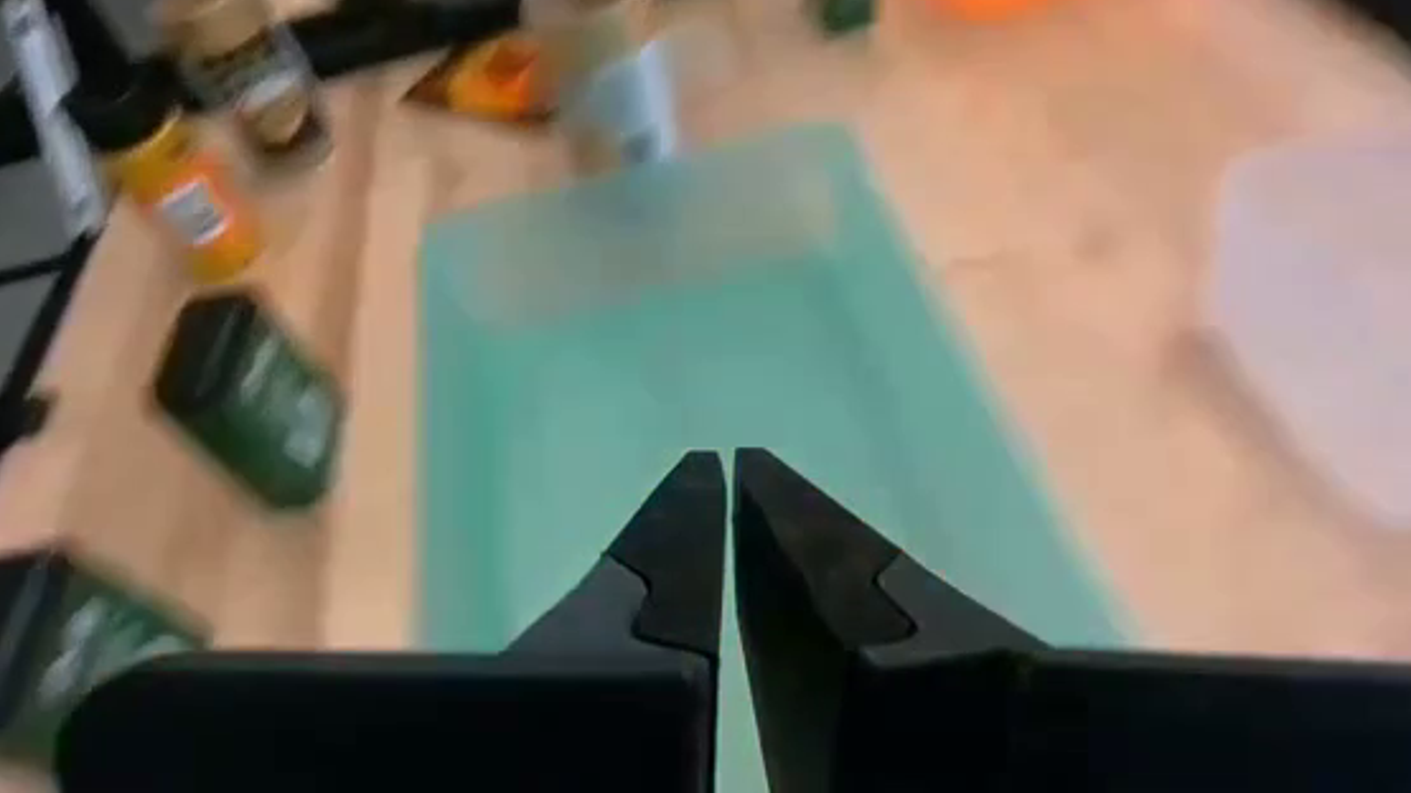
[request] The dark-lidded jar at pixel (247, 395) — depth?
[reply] 311 millimetres
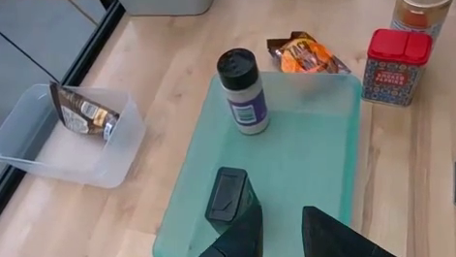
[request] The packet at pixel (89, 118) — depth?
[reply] 443 millimetres
